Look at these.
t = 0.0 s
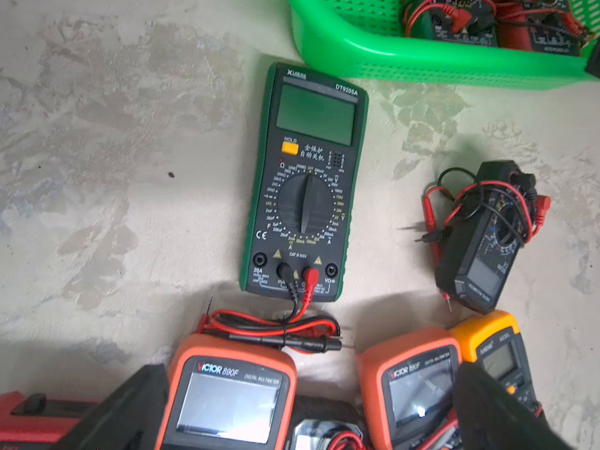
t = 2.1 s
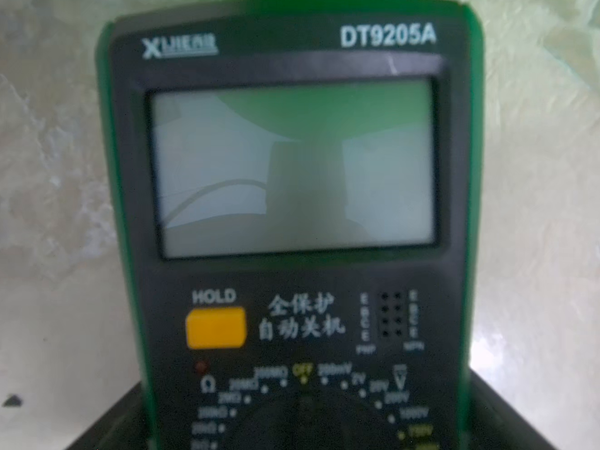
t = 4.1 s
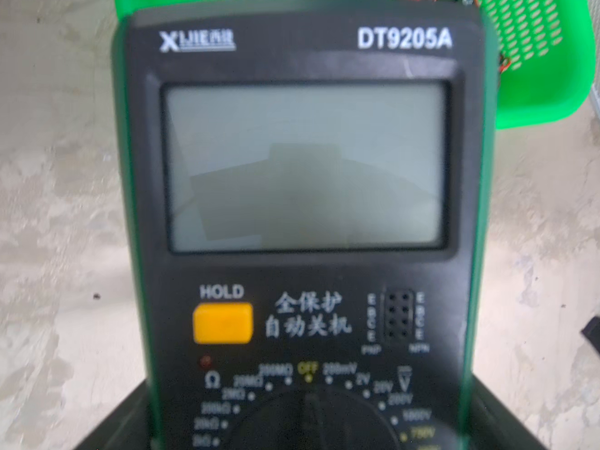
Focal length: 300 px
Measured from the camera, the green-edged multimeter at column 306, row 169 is 7 cm away.
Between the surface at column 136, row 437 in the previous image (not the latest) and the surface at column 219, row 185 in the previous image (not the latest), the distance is 5 cm.
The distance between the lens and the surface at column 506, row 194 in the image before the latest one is 8 cm.
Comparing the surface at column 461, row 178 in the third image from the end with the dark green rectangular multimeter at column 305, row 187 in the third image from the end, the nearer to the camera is the dark green rectangular multimeter at column 305, row 187 in the third image from the end.
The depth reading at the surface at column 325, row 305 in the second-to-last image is 6 cm.
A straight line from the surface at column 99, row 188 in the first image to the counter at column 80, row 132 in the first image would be 4 cm long.
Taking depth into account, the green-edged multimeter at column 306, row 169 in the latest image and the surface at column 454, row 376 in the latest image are 6 cm apart.
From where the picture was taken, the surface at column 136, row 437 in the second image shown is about 7 cm away.
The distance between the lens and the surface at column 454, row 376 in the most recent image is 7 cm.
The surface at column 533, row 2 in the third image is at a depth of 27 cm.
